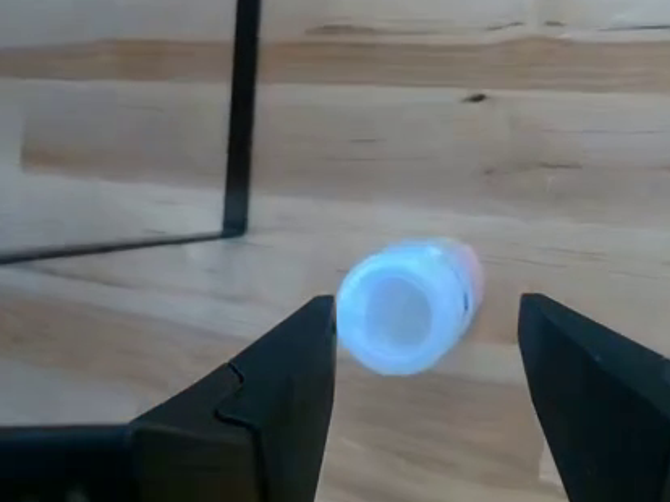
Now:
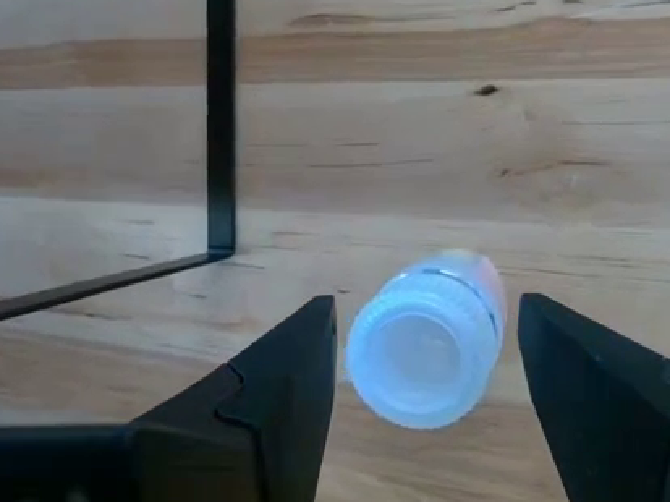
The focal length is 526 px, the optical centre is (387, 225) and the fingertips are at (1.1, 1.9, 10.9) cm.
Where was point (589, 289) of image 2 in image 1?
[560, 278]
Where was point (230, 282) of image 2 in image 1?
[240, 259]
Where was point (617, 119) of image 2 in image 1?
[589, 128]
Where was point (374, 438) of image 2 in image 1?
[361, 406]
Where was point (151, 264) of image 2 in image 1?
[166, 235]
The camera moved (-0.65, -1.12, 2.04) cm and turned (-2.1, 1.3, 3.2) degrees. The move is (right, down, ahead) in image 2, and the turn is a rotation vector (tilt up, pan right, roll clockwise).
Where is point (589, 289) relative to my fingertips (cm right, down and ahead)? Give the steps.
Same point in image 1: (560, 278)
Lens distortion: small
With the camera's turn undone = (560, 278) rotated by (2.1, -1.3, -3.2) degrees = (549, 249)
Disparity in x = 549 - 589 = -40 px
Pixels from centre = 549 - 387 = 162 px
Depth = (focal length * move right - pixels from centre * move ahead) / disparity = (526 * (-0.65) - 162 * 2.04) / (-40) = (-341.9 - 330.48) / (-40) = -672.38 / (-40) = 16.8 cm
Right of the camera = (x - centre x) * depth / focal length = (589 - 387) * 16.8 / 526 = 6.5 cm
Down from the camera = (y - centre y) * depth / focal length = (289 - 225) * 16.8 / 526 = 2.0 cm
Offset = (right, down, depth) - fingertips = (6.5, 2.0, 16.8) - (1.1, 1.9, 10.9) = (5.4, 0.1, 5.9) cm
Between the fingers? no
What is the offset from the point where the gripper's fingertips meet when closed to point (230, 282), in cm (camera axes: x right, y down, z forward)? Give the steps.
Same point in image 1: (240, 259)
Lens distortion: small
With the camera's turn undone = (240, 259) rotated by (2.1, -1.3, -3.2) degrees = (229, 248)
Disparity in y = 248 - 282 = -34 px
Pixels from centre = 248 - 225 = 23 px
Depth = (focal length * move down - pixels from centre * move ahead) / disparity = (526 * (-1.12) - 23 * 2.04) / (-34) = (-589.12 - 46.92) / (-34) = -636.04 / (-34) = 18.7 cm
Right of the camera = (x - centre x) * depth / focal length = (230 - 387) * 18.7 / 526 = -5.6 cm
Down from the camera = (y - centre y) * depth / focal length = (282 - 225) * 18.7 / 526 = 2.0 cm
Offset = (right, down, depth) - fingertips = (-5.6, 2.0, 18.7) - (1.1, 1.9, 10.9) = (-6.7, 0.1, 7.8) cm
Between the fingers? no
